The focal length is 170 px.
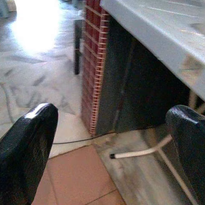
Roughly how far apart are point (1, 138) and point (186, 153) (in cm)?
8.2

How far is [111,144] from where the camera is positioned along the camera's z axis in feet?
3.259

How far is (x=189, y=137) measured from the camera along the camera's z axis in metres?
0.080

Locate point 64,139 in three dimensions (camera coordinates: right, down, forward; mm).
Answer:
(-211, 206, 973)

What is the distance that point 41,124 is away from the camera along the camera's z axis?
0.245 feet

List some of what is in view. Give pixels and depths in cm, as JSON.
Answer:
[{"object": "red-brick pillar", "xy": [94, 64], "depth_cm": 70.9}]

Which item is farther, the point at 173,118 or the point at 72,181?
the point at 72,181

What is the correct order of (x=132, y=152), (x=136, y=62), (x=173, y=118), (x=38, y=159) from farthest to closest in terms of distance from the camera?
(x=132, y=152) > (x=136, y=62) > (x=173, y=118) > (x=38, y=159)

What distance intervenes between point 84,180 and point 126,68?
0.555 metres

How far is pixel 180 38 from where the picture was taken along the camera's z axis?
27.1 centimetres

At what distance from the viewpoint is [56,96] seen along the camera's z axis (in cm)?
122.7

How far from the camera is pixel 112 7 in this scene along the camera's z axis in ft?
1.477

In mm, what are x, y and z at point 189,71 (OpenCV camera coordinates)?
(123, -44, 249)

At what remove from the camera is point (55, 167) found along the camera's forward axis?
86.0 cm

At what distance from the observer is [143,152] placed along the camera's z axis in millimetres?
876

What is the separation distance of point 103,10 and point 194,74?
1.359 feet

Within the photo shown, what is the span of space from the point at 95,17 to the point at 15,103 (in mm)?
821

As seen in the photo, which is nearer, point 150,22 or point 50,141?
point 50,141
